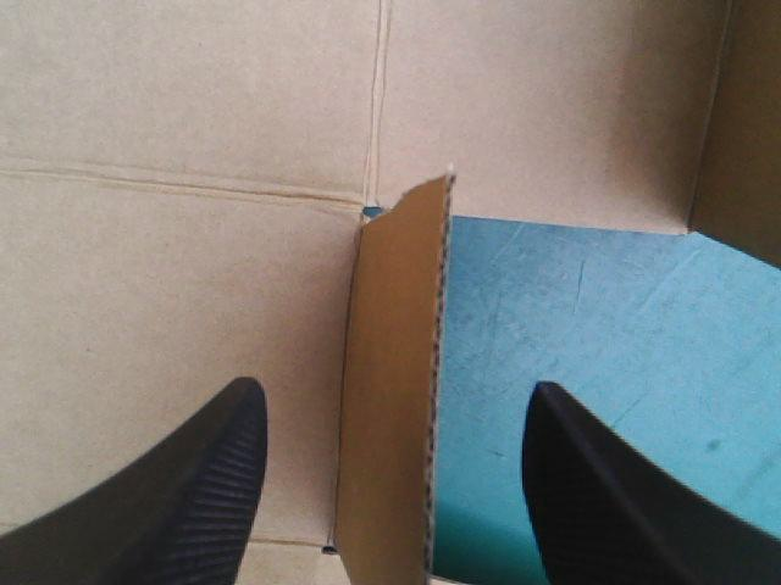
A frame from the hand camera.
Operator: does the gripper's pointing line pass within 5 centimeters of the box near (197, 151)
Write 1 for yes and 0 for no.
Robot: 0
Operator: How far ahead of the fingertips is the box, measured along the gripper's pointing direction in centimeters?
Robot: 7.4
